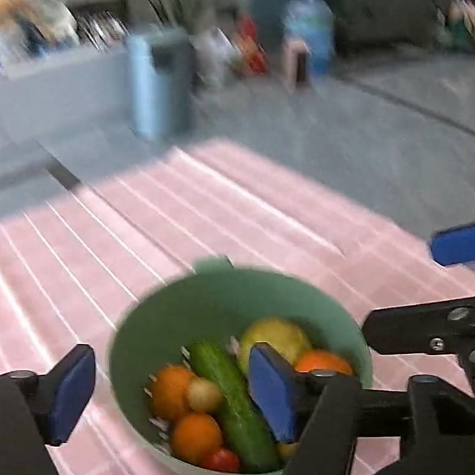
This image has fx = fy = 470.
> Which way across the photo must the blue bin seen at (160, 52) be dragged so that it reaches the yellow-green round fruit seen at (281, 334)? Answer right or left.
right
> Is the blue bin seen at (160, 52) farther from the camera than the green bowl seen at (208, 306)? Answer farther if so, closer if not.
farther
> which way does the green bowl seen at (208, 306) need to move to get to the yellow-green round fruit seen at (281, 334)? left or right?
right
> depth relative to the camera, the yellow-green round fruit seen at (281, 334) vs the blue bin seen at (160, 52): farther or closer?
closer
